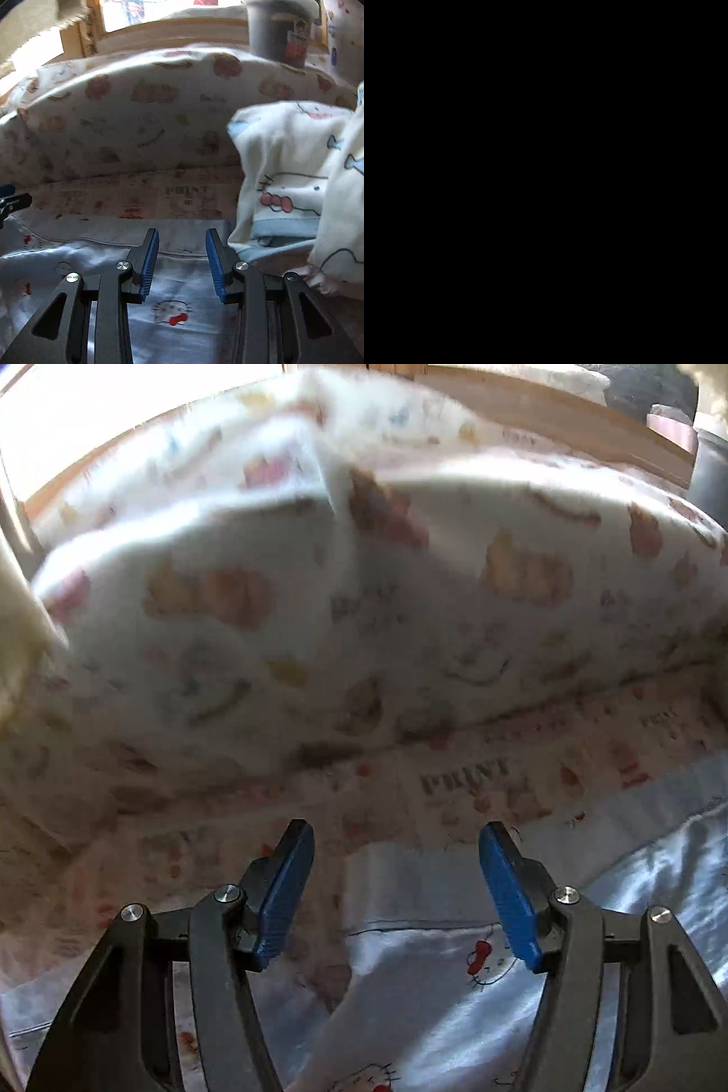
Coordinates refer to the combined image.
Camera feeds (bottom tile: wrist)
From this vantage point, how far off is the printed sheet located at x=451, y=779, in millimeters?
I'd say 182 millimeters.
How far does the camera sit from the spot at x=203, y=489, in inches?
3.5 inches or so.
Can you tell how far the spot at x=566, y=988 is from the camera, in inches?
Somewhere near 1.6 inches.
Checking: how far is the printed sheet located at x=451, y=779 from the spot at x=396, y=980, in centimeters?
10.9 centimeters or so.
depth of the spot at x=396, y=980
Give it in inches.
4.9 inches.
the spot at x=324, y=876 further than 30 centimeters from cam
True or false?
False
